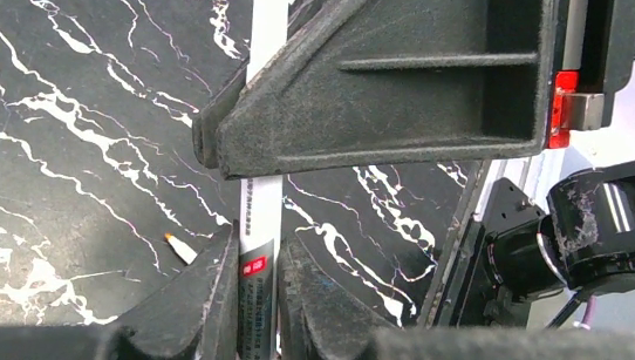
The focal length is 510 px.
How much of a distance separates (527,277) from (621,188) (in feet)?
0.352

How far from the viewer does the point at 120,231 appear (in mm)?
312

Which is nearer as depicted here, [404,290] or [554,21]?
[554,21]

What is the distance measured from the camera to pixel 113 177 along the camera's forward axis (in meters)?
0.324

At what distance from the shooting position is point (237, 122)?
0.110 meters

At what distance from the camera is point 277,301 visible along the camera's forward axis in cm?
12.3

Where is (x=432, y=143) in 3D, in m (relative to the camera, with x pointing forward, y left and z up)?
(0.131, -0.029, 0.009)

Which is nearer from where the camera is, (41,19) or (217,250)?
(217,250)

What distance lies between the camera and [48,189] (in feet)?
0.979

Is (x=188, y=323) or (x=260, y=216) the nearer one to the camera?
(x=188, y=323)

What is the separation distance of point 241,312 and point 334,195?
305 millimetres

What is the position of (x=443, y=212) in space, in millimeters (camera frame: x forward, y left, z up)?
(484, -115, -30)

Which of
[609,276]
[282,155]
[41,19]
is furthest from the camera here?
[609,276]

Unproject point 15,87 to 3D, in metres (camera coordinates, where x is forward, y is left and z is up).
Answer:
(0.313, 0.198, 0.061)

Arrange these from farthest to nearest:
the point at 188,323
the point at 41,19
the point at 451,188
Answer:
the point at 451,188, the point at 41,19, the point at 188,323

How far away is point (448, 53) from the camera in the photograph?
132 millimetres

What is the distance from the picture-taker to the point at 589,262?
1.272 ft

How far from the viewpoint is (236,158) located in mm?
111

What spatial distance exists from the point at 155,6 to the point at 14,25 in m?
0.112

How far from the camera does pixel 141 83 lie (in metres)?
0.366

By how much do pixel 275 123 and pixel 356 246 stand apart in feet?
1.013

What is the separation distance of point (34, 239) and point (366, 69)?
247 millimetres
